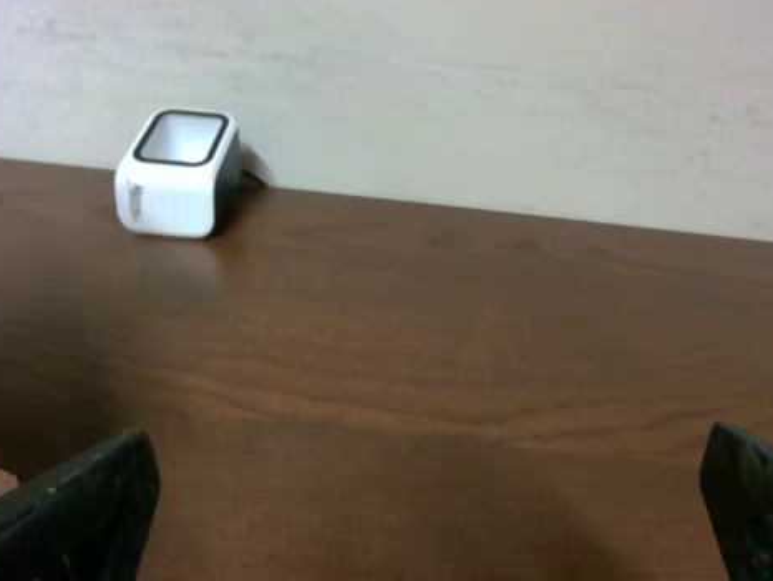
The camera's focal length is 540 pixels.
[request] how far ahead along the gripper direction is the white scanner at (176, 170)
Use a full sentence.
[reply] In the gripper's forward direction, the gap from the tips to the white scanner at (176, 170) measures 15.1 inches.
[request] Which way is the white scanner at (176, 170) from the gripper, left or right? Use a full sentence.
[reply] Relative to the end effector, the white scanner at (176, 170) falls on the left.
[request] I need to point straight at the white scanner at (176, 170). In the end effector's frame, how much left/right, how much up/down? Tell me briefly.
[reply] Move 8.4 inches to the left and 1.3 inches down.
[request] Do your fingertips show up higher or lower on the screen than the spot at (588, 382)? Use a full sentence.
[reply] The fingertips are lower in the picture.
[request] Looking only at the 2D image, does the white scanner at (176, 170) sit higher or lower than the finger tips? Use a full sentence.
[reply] In the 2D image, the white scanner at (176, 170) appears higher than the finger tips.
